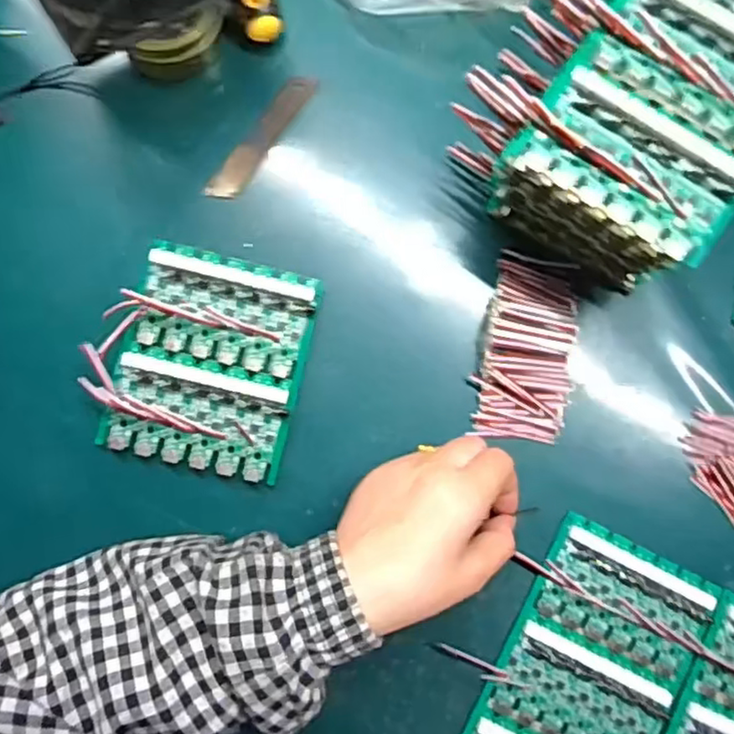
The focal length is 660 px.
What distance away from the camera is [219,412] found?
0.387 meters

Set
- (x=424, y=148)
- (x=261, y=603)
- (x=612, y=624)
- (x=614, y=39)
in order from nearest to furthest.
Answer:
(x=261, y=603)
(x=614, y=39)
(x=612, y=624)
(x=424, y=148)

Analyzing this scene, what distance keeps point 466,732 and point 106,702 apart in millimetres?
202

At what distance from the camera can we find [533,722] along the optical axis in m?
0.372

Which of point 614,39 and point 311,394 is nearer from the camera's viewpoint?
point 614,39

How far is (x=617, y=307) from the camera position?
0.419m

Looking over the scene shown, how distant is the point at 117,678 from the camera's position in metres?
0.309

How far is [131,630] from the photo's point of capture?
326mm

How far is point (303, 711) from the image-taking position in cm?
31.6

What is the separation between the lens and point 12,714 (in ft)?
0.987

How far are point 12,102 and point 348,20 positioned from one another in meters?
0.214

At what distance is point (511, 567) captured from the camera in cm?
39.3

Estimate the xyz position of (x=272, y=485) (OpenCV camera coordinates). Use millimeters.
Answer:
(-56, 71, 387)

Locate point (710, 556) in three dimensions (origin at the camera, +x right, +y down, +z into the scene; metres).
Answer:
(0.214, 0.119, 0.400)

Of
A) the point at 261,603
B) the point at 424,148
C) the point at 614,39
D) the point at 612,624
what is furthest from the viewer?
the point at 424,148

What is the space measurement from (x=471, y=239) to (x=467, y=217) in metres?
0.014

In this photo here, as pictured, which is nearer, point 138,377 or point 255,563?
point 255,563

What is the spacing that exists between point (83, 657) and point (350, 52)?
1.268 feet

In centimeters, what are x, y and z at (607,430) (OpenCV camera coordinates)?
(15.1, 4.1, 40.9)

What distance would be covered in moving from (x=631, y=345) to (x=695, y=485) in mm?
95

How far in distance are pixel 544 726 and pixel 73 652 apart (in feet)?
0.870

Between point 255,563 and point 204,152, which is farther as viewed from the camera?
point 204,152

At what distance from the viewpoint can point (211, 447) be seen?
385mm
